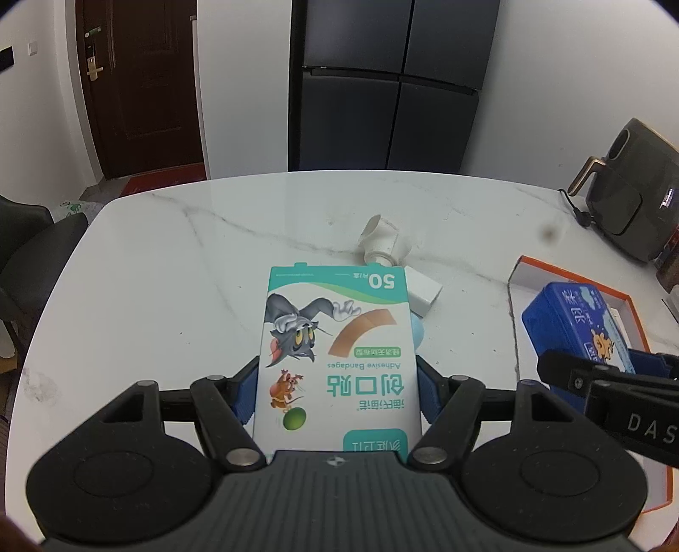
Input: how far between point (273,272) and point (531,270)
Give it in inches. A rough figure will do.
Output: 14 in or so.
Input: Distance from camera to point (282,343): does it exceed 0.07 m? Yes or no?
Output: yes
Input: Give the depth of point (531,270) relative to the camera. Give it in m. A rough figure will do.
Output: Maybe 0.37 m.
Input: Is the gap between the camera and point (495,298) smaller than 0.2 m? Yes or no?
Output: no
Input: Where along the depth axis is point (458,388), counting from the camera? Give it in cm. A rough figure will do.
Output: Close to 10 cm.
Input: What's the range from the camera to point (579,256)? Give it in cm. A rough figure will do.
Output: Close to 48 cm.
